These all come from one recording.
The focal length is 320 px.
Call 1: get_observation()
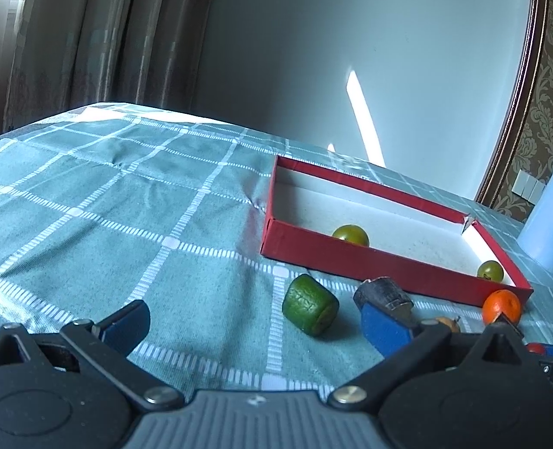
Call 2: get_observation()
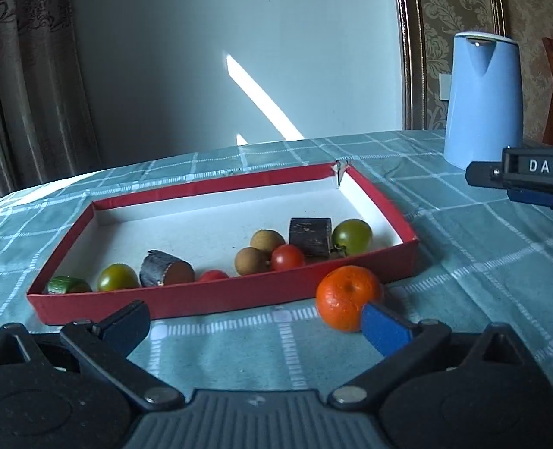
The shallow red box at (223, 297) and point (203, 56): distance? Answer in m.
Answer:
The vector from the shallow red box at (223, 297) to point (203, 56) has a length of 1.060m.
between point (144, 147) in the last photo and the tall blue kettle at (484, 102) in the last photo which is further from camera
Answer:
Measured from the camera, the farther of point (144, 147) in the last photo and the tall blue kettle at (484, 102) in the last photo is point (144, 147) in the last photo.
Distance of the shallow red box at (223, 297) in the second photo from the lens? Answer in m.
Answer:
The shallow red box at (223, 297) in the second photo appears at a camera distance of 0.215m.
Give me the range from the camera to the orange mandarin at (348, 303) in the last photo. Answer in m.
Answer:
The camera's distance to the orange mandarin at (348, 303) in the last photo comes out to 0.189m.
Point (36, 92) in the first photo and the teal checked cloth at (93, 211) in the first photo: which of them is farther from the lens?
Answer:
Comparing the teal checked cloth at (93, 211) in the first photo and point (36, 92) in the first photo, the more distant object is point (36, 92) in the first photo.
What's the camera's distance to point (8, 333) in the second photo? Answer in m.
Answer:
The camera sees point (8, 333) in the second photo at a depth of 0.068m.
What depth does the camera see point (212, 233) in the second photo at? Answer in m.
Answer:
Point (212, 233) in the second photo is at a depth of 0.329m.
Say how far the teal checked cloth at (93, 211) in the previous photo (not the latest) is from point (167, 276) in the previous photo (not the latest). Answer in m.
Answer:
From the teal checked cloth at (93, 211) in the previous photo (not the latest) to point (167, 276) in the previous photo (not the latest) it is 0.103m.
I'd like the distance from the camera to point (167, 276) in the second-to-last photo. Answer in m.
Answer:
From the look of it, point (167, 276) in the second-to-last photo is 0.206m from the camera.
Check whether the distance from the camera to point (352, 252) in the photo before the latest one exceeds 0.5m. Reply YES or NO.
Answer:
NO
